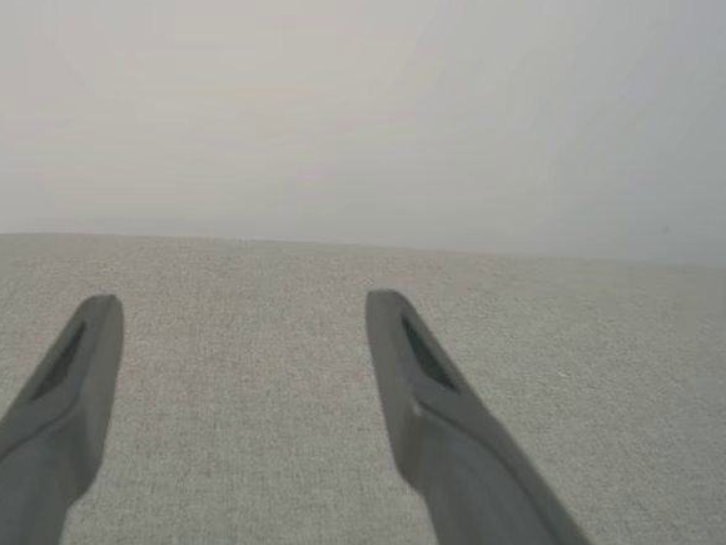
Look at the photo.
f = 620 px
I want to know how far the surface at x=213, y=186 is from the surface at x=223, y=436.
Answer: 0.404m
How far is the surface at x=213, y=186 from me, looking through this camera?
Answer: 0.643m
what's the real distance the surface at x=103, y=39 to the surface at x=453, y=259
Answer: 0.386m
Estimate the camera's range to the surface at x=103, y=39.
Answer: 0.545m
For this image, determine the depth of the surface at x=33, y=222.
Answer: 0.627m
Say the depth of the surface at x=690, y=361.
Answer: 0.397m
What's the depth of the surface at x=453, y=259 in this frame?
Answer: 0.485m
I need to know which of the surface at x=533, y=23 and the surface at x=223, y=436 is farther from the camera.
Answer: the surface at x=533, y=23
